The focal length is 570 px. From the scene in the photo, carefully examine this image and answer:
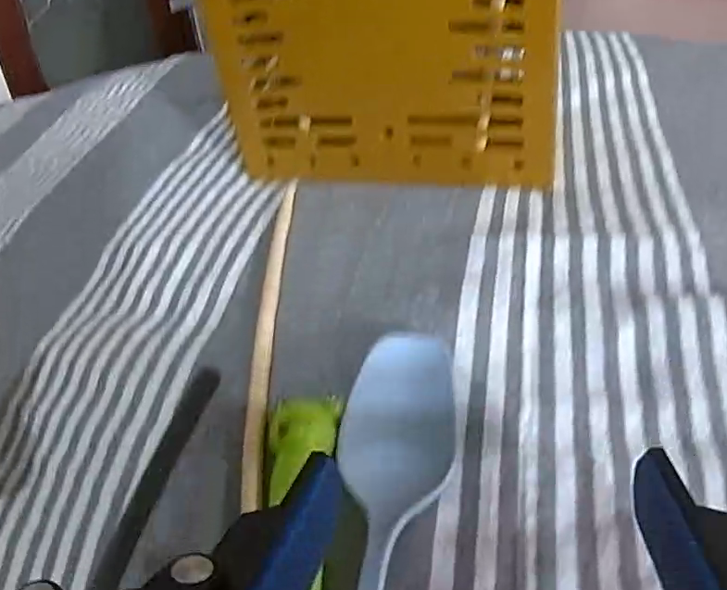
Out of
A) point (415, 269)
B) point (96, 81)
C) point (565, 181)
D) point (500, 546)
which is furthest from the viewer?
point (96, 81)

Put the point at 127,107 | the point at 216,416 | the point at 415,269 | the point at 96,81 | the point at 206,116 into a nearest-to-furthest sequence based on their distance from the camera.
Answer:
the point at 216,416 < the point at 415,269 < the point at 206,116 < the point at 127,107 < the point at 96,81

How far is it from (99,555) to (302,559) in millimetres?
94

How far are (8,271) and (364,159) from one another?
20.2cm

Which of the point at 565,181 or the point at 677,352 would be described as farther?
the point at 565,181

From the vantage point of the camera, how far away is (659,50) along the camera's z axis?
12.91 inches

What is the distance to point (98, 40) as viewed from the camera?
1404mm

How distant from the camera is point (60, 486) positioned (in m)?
0.168

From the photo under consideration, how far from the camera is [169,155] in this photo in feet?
1.054

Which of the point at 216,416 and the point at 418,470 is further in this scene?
the point at 216,416

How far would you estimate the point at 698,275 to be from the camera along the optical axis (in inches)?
6.95

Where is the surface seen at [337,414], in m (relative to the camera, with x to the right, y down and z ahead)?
(-0.008, 0.034, 0.161)

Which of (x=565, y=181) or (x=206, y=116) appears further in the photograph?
(x=206, y=116)

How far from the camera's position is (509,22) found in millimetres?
193

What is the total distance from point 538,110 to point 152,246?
181mm

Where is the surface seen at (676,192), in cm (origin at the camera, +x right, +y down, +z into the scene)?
(13.2, -4.5, 21.5)

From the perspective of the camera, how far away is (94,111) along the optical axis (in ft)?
1.334

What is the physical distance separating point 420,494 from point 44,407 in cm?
15.0

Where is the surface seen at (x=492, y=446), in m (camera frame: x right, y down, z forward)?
(0.035, 0.042, 0.150)

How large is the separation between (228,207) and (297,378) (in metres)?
0.119

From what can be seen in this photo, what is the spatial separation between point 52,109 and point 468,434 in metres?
0.477

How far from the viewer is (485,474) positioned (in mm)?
145

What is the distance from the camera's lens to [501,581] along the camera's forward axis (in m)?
0.123
